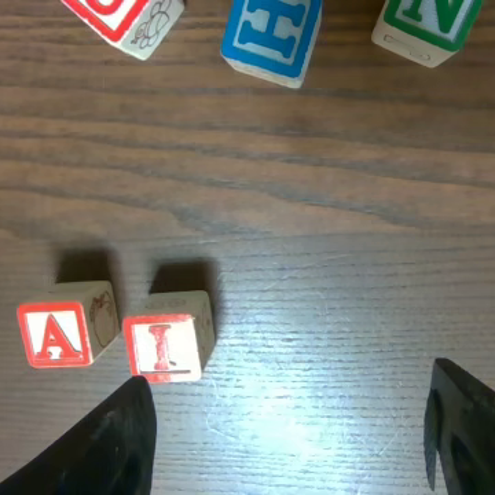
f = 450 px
Operator: If this photo were mirrored left-to-right, would the cube at pixel (x=168, y=332) appear on the right or left of the blue block at pixel (x=272, y=25)?
Robot: Right.
Operator: If a curtain were drawn across the photo starting from the right edge, would the cube at pixel (x=168, y=332) be hidden before the centre is?
Robot: No.
Operator: If detections are sorted by top-left-origin y in ascending order, which comes first, the cube at pixel (x=168, y=332) or the blue block at pixel (x=272, y=25)?
Robot: The blue block.
Operator: After mirroring the image top-to-bottom, which would appear higher, the blue block at pixel (x=272, y=25) or the cube at pixel (x=168, y=332)?
Robot: The cube.
